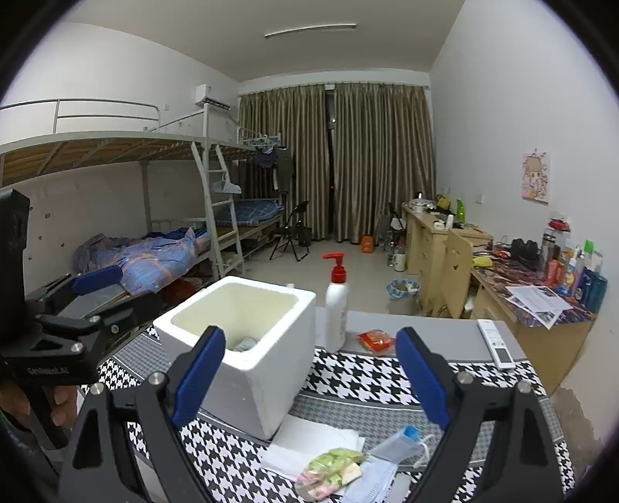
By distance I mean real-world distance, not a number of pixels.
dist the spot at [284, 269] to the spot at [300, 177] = 5.8 ft
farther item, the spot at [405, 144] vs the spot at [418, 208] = The spot at [405, 144]
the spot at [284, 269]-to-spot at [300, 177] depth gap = 3.2 ft
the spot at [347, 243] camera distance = 12.9 ft
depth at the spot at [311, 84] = 10.9 ft
